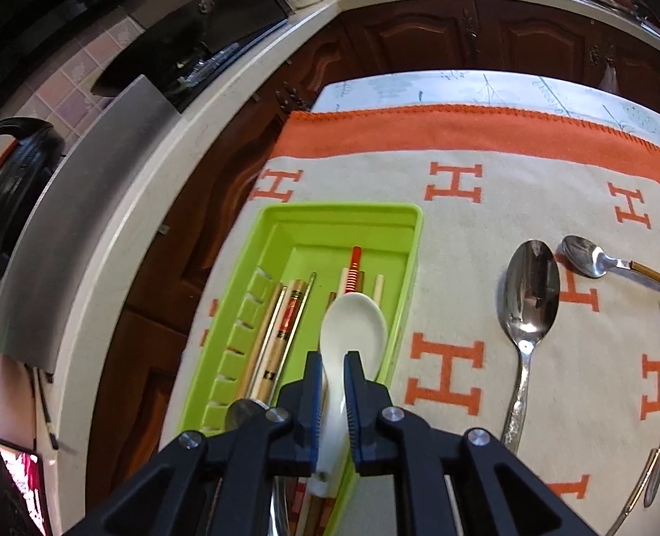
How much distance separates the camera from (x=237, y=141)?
341 mm

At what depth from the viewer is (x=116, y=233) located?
207mm

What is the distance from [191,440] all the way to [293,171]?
0.872ft

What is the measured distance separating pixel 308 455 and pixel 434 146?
257 millimetres

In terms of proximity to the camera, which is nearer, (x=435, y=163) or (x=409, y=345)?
(x=409, y=345)

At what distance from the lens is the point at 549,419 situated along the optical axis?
4.24 inches

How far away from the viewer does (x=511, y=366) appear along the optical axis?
13.3cm

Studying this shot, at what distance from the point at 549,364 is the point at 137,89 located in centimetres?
46.2

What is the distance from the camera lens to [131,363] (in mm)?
238

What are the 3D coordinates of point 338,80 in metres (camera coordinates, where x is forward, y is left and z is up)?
(0.569, -0.020, 0.450)

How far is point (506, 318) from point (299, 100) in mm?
485

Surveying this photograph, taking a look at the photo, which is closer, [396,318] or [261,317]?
[396,318]

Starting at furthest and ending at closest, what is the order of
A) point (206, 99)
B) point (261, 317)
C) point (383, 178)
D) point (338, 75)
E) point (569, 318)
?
1. point (338, 75)
2. point (206, 99)
3. point (383, 178)
4. point (261, 317)
5. point (569, 318)

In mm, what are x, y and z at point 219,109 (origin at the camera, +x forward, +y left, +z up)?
(286, 133, 195)

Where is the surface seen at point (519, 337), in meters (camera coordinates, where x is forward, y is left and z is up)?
(0.134, -0.111, -0.039)

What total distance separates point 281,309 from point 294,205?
76 millimetres

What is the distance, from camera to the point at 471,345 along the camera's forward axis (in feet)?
0.490

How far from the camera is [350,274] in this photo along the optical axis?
19.5 cm

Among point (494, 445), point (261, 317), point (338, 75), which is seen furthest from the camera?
point (338, 75)

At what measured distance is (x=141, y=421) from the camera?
243 mm

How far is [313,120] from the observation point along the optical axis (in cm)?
31.0

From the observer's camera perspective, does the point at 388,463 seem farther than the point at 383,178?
No

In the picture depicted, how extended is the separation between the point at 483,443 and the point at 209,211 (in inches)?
13.77
